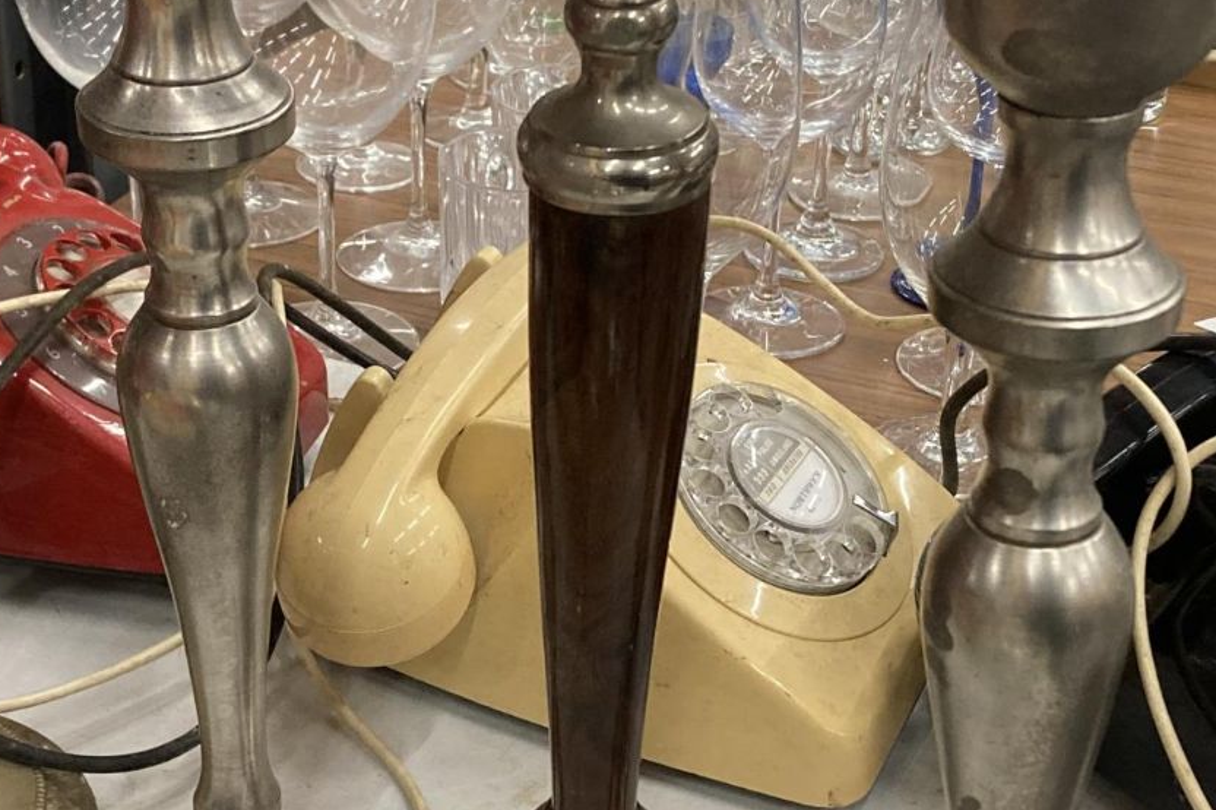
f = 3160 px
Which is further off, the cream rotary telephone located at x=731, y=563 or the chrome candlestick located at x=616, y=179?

The cream rotary telephone

